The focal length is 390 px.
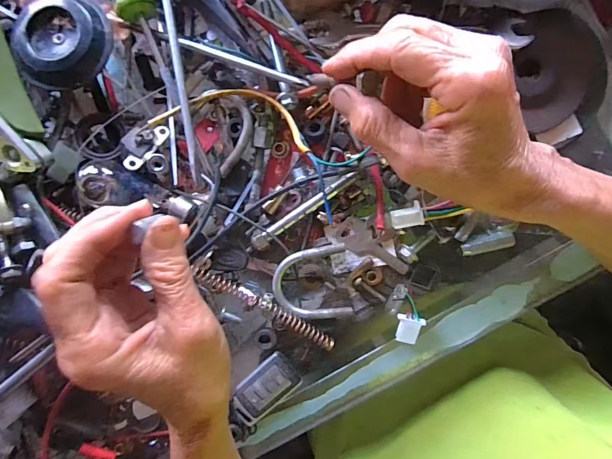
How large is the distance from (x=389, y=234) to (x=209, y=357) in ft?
0.519

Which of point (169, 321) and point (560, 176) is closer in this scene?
point (169, 321)

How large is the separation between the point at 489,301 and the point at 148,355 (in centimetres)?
24.3

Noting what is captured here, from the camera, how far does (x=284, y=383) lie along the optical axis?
29.8 cm

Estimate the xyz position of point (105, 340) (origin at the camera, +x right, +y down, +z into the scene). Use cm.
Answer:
(-9.0, 5.0, 17.3)

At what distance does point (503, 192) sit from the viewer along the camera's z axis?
0.205 metres

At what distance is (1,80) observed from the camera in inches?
10.07

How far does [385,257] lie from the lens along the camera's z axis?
290 mm

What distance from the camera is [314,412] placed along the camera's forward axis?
1.034 feet

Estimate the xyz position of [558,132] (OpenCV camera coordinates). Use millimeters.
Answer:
(178, -68, 272)

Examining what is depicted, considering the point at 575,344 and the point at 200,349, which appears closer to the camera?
the point at 200,349

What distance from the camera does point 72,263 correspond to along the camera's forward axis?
169 millimetres

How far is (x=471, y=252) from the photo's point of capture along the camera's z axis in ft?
0.918

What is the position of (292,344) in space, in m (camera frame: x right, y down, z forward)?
(-0.011, 0.090, 0.302)

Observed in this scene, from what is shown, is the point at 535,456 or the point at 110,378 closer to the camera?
the point at 110,378

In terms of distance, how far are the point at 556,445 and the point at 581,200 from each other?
145 mm

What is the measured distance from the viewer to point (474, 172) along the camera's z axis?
0.194m

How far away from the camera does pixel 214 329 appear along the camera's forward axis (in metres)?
0.198

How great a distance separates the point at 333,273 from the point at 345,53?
16.1 cm

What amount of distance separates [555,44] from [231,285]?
0.289 meters

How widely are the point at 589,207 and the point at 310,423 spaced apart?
252 mm

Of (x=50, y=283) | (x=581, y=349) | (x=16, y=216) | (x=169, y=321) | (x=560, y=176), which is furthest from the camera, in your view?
(x=581, y=349)

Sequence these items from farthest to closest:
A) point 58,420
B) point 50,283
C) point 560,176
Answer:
point 58,420
point 560,176
point 50,283
